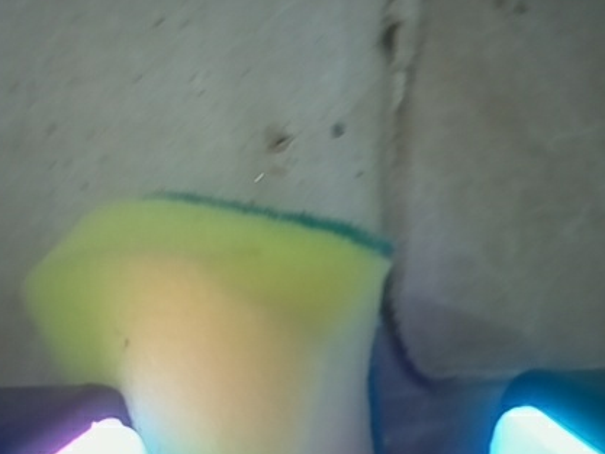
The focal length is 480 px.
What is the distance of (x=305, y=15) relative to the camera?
0.275 feet

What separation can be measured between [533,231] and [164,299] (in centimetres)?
6.7

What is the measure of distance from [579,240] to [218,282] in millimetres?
68

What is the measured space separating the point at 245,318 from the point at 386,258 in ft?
0.087

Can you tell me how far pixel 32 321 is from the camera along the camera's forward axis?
0.260 feet

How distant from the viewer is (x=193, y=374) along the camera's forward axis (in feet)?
0.256

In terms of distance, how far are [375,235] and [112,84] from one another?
0.052 m

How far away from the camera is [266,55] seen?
0.273ft

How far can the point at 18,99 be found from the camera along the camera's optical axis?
0.078 metres

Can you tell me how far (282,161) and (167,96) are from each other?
0.022 meters

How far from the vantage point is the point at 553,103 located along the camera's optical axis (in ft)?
0.288

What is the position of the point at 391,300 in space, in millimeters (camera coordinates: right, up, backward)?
(16, -13, -84)

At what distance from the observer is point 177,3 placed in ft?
0.265

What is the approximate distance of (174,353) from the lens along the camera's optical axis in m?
0.078

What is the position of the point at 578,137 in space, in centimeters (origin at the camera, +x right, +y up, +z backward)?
(5.2, 1.7, -8.9)

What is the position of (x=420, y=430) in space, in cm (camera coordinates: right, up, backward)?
(2.2, -3.7, -8.6)

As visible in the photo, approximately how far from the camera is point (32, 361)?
3.13 inches

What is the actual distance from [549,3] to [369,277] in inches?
2.39
